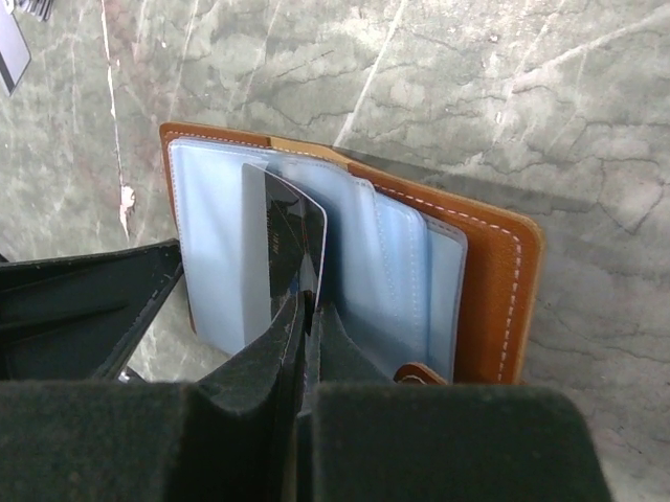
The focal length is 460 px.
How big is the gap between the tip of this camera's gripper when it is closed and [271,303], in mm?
30

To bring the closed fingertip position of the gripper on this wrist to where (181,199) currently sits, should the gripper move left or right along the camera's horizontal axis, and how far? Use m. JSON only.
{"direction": "left", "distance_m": 0.054}

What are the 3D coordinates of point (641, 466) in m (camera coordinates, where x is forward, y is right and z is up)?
(0.116, 0.078, -0.055)

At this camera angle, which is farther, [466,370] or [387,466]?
[466,370]

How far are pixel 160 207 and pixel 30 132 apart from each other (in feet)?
0.45

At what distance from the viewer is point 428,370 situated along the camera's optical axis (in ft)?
0.39

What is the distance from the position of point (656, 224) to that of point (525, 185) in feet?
0.09

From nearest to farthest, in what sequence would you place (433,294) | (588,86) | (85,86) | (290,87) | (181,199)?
(588,86), (433,294), (290,87), (181,199), (85,86)

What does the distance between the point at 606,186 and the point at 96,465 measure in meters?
0.11

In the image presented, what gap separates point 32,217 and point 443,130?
321mm

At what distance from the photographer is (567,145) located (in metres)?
0.10

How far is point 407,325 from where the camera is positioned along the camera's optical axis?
12.4cm

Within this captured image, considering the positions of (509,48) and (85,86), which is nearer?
(509,48)

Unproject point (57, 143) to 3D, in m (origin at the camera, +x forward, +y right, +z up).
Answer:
(0.262, -0.163, 0.063)

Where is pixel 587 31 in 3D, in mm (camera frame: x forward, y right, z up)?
(94, 53, 46)

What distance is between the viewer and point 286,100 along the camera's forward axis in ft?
0.49

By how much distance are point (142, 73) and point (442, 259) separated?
6.09 inches

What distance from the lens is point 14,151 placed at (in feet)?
1.00

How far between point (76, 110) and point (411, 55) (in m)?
0.20

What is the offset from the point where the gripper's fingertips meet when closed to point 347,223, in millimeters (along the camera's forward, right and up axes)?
(-20, 11, 26)

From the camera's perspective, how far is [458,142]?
11.9 centimetres

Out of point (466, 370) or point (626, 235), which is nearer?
point (626, 235)

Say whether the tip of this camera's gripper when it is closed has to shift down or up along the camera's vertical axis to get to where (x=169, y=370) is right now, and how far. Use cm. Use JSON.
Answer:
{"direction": "down", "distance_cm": 5.3}

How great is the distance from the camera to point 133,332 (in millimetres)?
184

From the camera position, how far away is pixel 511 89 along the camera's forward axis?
0.350ft

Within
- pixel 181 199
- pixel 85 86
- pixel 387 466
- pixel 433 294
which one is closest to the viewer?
pixel 387 466

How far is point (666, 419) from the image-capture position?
0.358 ft
